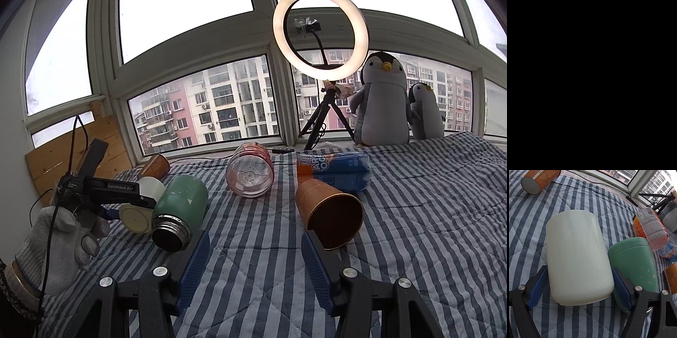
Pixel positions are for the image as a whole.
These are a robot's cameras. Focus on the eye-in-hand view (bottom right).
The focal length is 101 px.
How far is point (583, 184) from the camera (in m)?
0.258
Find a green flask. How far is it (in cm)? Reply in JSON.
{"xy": [634, 264], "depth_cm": 11.5}
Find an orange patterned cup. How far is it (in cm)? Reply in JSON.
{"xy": [542, 175], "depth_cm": 15.0}
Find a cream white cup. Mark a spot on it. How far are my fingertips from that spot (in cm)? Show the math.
Where the fingertips would meet: pixel (580, 266), depth ≈ 13.1 cm
Cream white cup: pixel (578, 254), depth ≈ 8.4 cm
Ahead = object depth - fingertip depth = 8.4 - 13.1 = -4.7 cm
Right of the fingertips ≈ -0.1 cm
Down from the fingertips ≈ -2.3 cm
Straight-line distance = √(ahead² + right² + down²) = √((-4.7)² + (-0.1)² + (-2.3)²) = 5.2 cm
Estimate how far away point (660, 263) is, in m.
0.226
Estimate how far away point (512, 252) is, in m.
0.116
